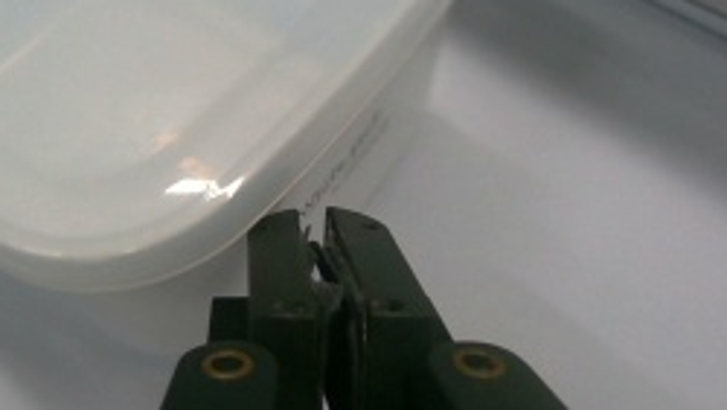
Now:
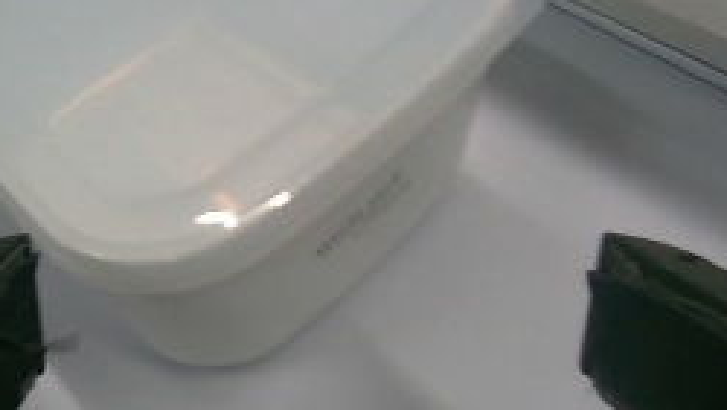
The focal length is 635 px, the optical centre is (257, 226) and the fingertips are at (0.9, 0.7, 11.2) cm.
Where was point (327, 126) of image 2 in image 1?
[292, 78]
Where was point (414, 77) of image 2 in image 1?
[373, 12]
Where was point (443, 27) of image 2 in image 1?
out of view
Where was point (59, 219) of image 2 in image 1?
out of view
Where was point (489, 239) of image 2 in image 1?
[459, 185]
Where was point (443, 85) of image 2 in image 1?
[410, 24]
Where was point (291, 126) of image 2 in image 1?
[253, 75]
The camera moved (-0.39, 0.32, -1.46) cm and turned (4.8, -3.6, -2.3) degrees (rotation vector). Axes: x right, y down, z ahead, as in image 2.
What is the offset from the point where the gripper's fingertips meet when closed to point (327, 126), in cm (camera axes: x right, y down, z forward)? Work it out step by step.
Same point in image 1: (292, 78)
Lens distortion: small
Corrected for the turn = (292, 78) rotated by (-4.8, 3.6, 2.3) degrees = (336, 135)
Parallax in x = 336 - 327 = 9 px, too small to triangulate
Depth ≈ 11.6 cm
Right of the camera = (x - centre x) * depth / focal length = (327 - 257) * 11.6 / 635 = 1.3 cm
Down from the camera = (y - centre y) * depth / focal length = (126 - 226) * 11.6 / 635 = -1.8 cm
From the fingertips = (right, down, depth) - fingertips = (1.3, -1.8, 11.6) - (0.9, 0.7, 11.2) = (0.4, -2.5, 0.4) cm
Between the fingers? no
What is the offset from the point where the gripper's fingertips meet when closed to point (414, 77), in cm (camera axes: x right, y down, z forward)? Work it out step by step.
Same point in image 1: (373, 12)
Lens distortion: small
Corrected for the turn = (373, 12) rotated by (-4.8, 3.6, 2.3) degrees = (419, 73)
Parallax in x = 419 - 414 = 5 px, too small to triangulate
Depth ≈ 12.0 cm
Right of the camera = (x - centre x) * depth / focal length = (414 - 257) * 12.0 / 635 = 3.0 cm
Down from the camera = (y - centre y) * depth / focal length = (77 - 226) * 12.0 / 635 = -2.8 cm
From the fingertips = (right, down, depth) - fingertips = (3.0, -2.8, 12.0) - (0.9, 0.7, 11.2) = (2.1, -3.5, 0.8) cm
Between the fingers? no
